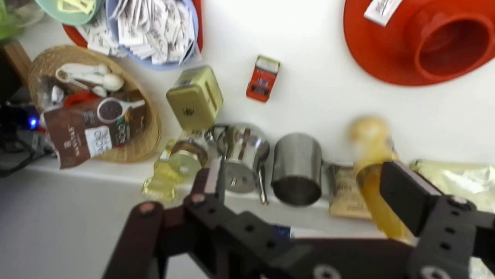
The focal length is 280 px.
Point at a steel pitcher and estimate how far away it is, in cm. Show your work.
Pixel: (297, 166)
Endpoints: (296, 206), (297, 132)
Size in pixels = √((297 - 296)² + (206 - 132)²) = 74 px
True size ≈ 15.5 cm
Depth = focal length × true size / size in pixels = 280 × 15.5 / 74 = 58.6 cm
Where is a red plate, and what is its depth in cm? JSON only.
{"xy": [371, 47], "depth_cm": 46.5}
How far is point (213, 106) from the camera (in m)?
0.531
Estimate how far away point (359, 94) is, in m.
0.534
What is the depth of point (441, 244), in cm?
8.6
